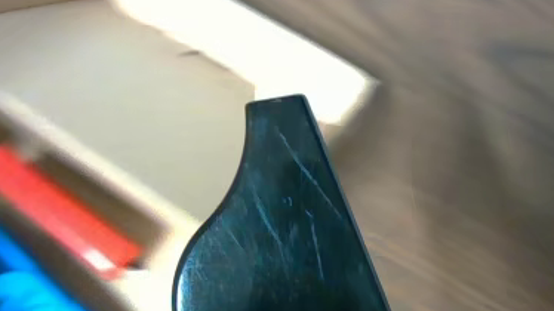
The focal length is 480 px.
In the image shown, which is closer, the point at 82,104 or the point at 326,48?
the point at 82,104

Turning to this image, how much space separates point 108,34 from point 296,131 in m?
0.24

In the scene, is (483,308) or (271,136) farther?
(483,308)

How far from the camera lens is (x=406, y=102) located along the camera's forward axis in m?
0.33

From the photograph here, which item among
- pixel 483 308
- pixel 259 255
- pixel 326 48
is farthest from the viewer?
pixel 326 48

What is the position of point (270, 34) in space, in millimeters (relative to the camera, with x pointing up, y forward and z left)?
(74, 303, 3)

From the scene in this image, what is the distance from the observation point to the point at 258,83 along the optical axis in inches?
12.44

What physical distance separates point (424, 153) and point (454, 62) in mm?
72

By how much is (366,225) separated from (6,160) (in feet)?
0.69

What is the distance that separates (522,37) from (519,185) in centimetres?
11.2

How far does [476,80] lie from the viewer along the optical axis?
32.9cm

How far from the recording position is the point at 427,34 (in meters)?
0.34

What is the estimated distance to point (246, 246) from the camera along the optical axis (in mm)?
88

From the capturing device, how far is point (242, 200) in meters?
0.09

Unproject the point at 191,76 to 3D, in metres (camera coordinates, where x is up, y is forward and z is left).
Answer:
(0.047, 0.297, 0.050)

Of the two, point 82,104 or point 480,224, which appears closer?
point 82,104

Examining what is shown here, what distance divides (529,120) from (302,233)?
0.941ft

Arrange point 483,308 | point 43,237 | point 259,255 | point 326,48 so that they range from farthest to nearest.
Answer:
point 326,48 > point 43,237 > point 483,308 > point 259,255

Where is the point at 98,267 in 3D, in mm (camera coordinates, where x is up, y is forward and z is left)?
(-62, 270, 98)

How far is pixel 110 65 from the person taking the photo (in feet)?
0.91

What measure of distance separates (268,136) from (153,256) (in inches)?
8.90

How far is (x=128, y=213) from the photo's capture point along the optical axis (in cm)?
30.8

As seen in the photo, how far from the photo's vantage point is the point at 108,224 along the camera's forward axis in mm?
306
